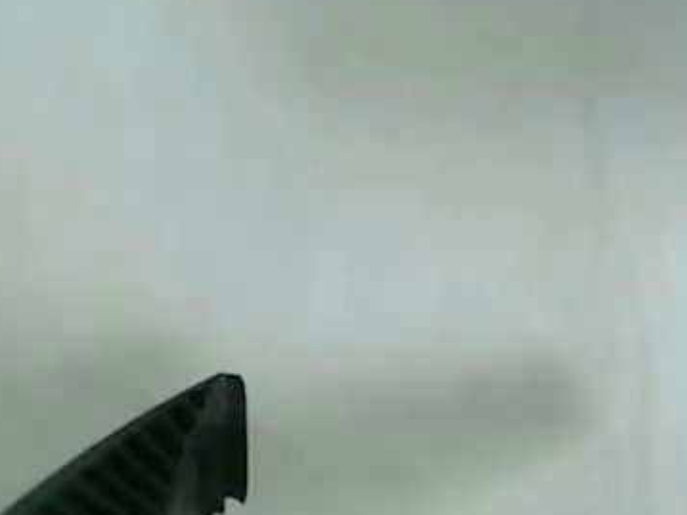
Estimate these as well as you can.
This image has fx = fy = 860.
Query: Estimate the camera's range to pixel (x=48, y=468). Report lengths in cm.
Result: About 13.6cm.
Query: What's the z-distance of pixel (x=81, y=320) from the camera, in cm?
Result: About 13.9cm.
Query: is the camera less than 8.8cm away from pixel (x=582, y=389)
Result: No.
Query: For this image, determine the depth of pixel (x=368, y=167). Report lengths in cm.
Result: About 14.7cm.
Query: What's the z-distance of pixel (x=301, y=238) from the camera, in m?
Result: About 0.144m.
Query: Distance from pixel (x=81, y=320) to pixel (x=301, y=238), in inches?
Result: About 1.5in.
